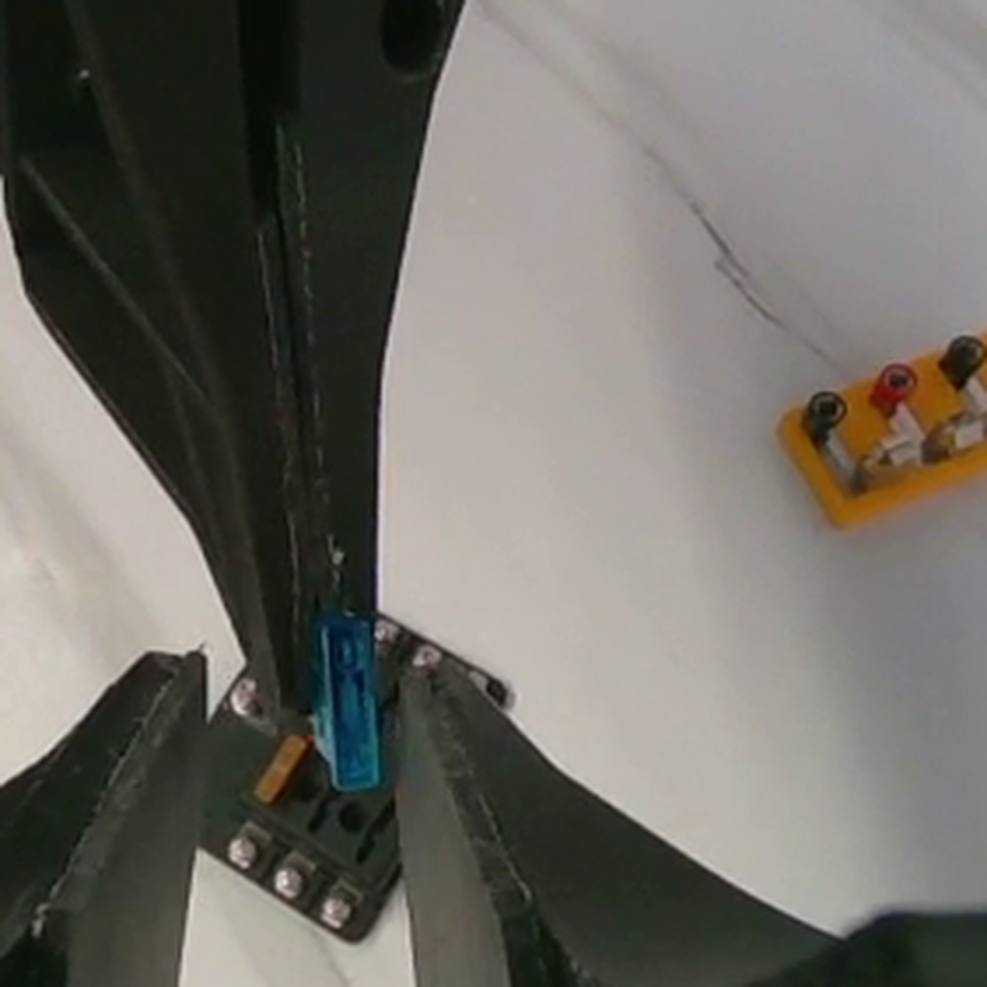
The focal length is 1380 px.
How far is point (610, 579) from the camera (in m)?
0.413
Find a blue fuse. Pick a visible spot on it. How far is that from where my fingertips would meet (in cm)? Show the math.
Where the fingertips would meet: at (272, 686), depth ~ 14.9 cm
Blue fuse: at (341, 635), depth ~ 16.2 cm
Forward = object depth - fingertip depth = 16.2 - 14.9 = 1.3 cm
Right of the fingertips ~ 0.8 cm
Down from the fingertips ~ -0.4 cm
Total distance = sqrt(forward**2 + right**2 + down**2) = sqrt(1.3**2 + 0.8**2 + (-0.4)**2) = 1.6 cm
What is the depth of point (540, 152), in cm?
47.7
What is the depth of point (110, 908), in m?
0.086
